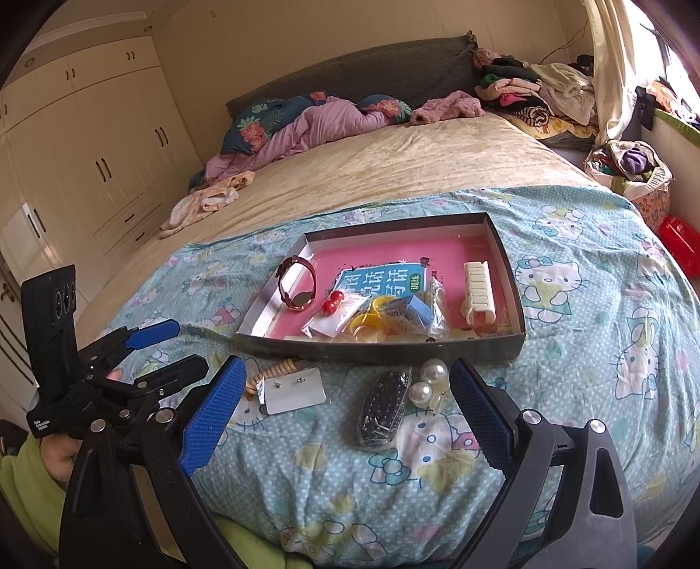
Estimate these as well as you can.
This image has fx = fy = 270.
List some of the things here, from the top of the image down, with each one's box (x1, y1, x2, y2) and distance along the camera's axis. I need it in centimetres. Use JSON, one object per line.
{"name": "pink blanket", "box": [410, 91, 486, 125], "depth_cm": 108.4}
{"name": "pink blanket", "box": [205, 97, 392, 186], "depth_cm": 131.3}
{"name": "white plastic hair clip", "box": [461, 261, 496, 326], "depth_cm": 22.8}
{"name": "blue booklet", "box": [334, 263, 427, 297], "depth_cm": 33.4}
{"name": "white earring card", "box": [264, 368, 327, 414], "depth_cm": 25.6}

